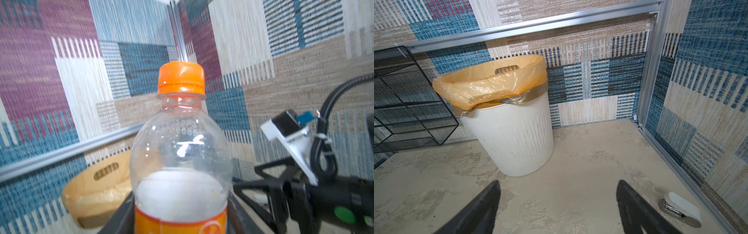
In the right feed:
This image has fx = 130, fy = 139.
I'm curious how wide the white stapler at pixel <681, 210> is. 43 mm
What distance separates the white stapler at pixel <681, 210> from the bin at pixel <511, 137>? 394 mm
